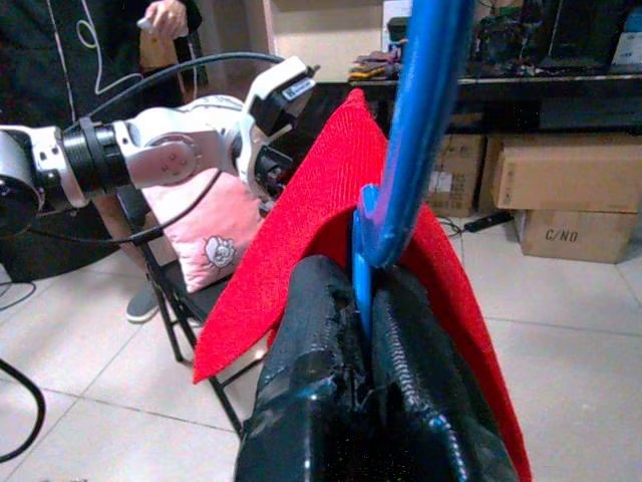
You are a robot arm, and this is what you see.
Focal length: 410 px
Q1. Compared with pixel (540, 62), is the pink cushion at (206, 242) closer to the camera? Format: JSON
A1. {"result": true}

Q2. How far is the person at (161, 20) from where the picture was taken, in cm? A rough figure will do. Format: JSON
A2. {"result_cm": 92}

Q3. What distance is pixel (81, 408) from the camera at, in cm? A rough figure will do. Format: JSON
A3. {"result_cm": 115}

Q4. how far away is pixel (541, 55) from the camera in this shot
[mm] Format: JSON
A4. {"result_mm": 1205}

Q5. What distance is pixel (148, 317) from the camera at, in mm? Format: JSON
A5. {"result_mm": 1428}

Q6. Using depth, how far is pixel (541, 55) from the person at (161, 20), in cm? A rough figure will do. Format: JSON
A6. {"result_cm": 107}

